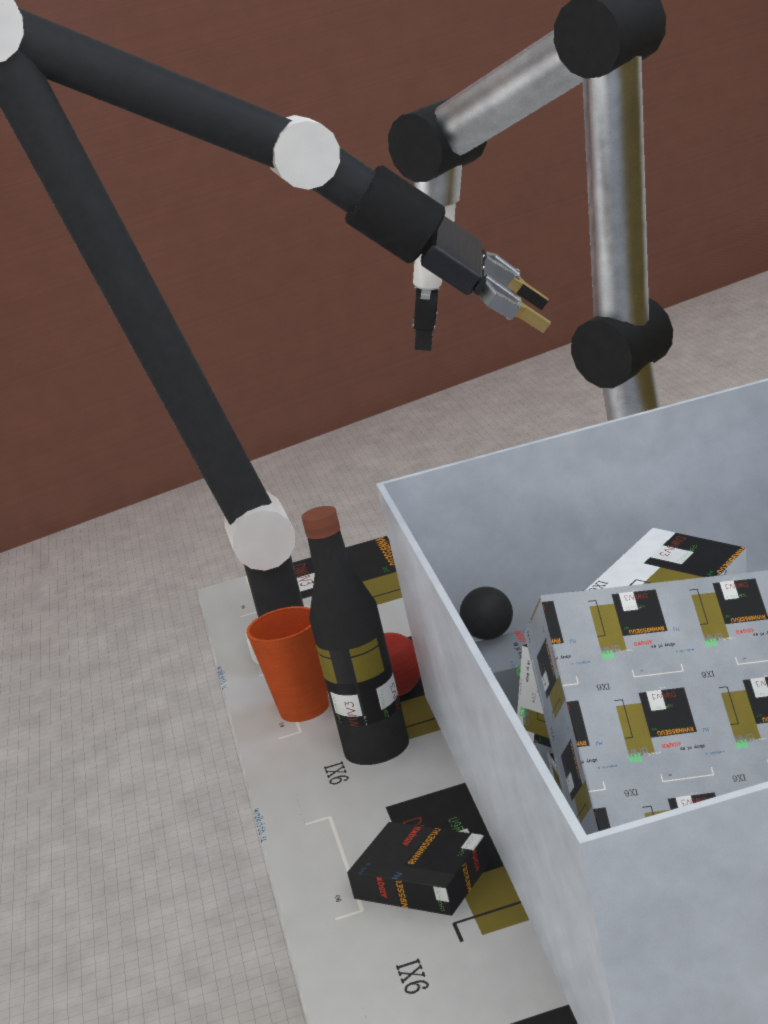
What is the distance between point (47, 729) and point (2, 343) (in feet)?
4.579

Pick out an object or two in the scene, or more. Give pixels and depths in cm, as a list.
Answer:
- bottle (352, 648): 128.2 cm
- cup (290, 662): 139.2 cm

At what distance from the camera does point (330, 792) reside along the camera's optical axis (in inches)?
51.04

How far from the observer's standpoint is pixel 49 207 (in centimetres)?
420.6

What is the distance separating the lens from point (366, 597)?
1286 millimetres

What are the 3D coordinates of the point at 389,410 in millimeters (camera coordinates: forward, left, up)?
(4843, -18, 327)

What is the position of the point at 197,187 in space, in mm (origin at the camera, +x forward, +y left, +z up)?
(4384, 544, 946)

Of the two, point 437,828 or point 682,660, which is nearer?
point 682,660

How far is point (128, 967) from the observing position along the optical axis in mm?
2430

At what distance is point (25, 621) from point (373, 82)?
1941 mm

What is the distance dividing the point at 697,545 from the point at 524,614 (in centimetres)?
17.6

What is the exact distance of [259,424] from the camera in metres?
4.654

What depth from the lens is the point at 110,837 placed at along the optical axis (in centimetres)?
280.8

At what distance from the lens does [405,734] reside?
4.387 ft

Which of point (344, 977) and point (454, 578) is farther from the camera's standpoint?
point (454, 578)

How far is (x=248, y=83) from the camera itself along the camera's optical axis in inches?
172.33

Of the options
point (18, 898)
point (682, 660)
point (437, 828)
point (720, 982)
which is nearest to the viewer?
point (720, 982)

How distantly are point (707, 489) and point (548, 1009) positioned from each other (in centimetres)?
56.4
